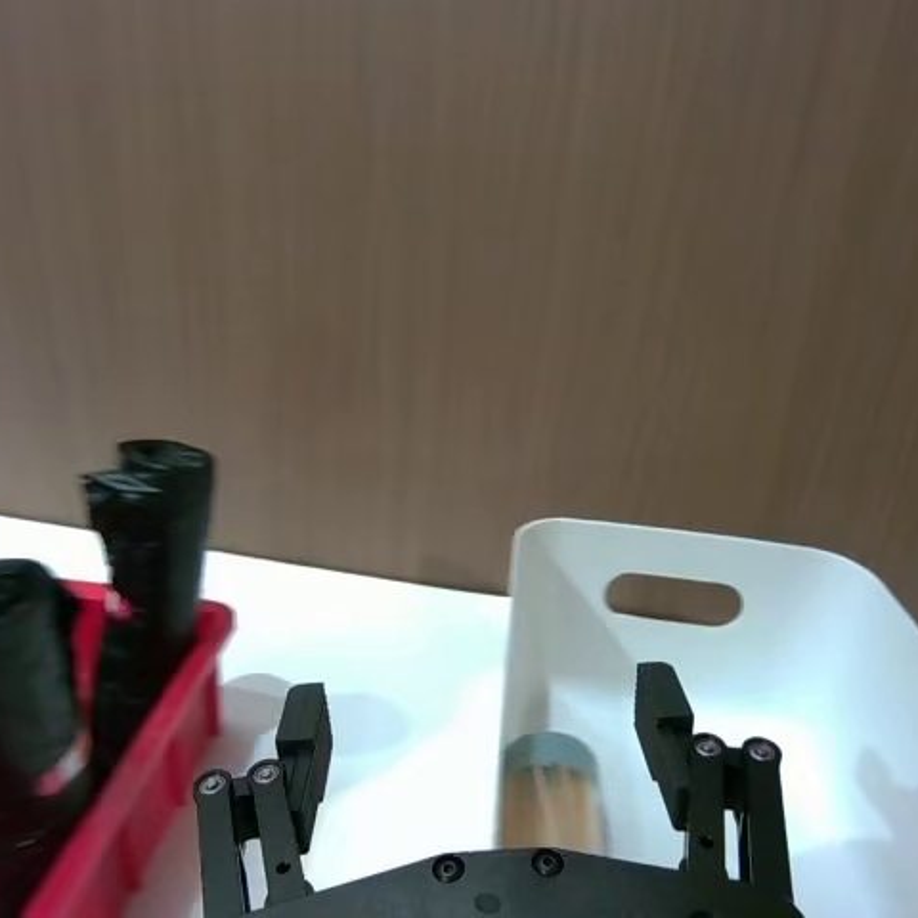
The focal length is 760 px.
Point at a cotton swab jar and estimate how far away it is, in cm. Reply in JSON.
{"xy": [549, 775], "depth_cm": 34.9}
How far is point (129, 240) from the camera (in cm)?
49.3
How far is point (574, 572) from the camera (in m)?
0.426
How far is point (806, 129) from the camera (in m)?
0.403
